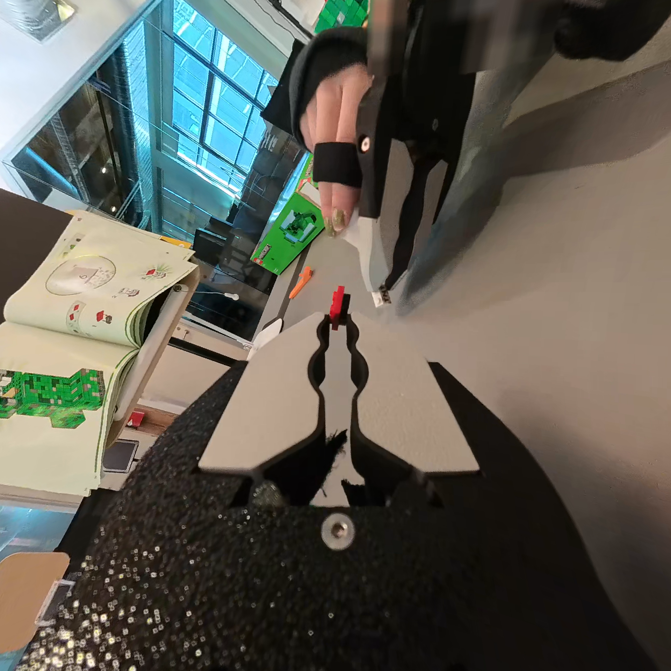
**Which is the far one, point <246, 296> or point <478, 320>?**
Given point <246, 296> and point <478, 320>, the farther one from the lens is point <246, 296>.

**Figure out the depth difference between point <150, 3> and the closer point <34, 616>
Give it in centimetres.**
In this image, point <150, 3> is behind point <34, 616> by roughly 145 cm.

**the depth at point <514, 311> (centimetres)?**
The camera's distance to point <514, 311> comes out to 13 cm.

**Does point <220, 369> sit beyond the 680 cm mark from the camera? (Y/N)**
N

**For this image, determine the depth of point <622, 541>. Give it in centimetres.**
Along the camera's viewing axis, point <622, 541> is 8 cm out.

